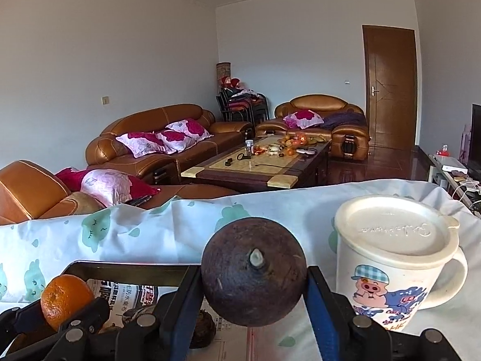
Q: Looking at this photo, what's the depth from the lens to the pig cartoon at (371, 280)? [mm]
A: Approx. 147 mm.
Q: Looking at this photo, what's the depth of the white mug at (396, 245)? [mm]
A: Approx. 149 mm.
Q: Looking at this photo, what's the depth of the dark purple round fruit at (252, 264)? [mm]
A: Approx. 95 mm.
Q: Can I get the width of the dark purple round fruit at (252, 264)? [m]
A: Approx. 0.046 m.
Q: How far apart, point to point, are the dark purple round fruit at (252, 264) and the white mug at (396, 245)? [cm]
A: Approx. 11.1 cm.
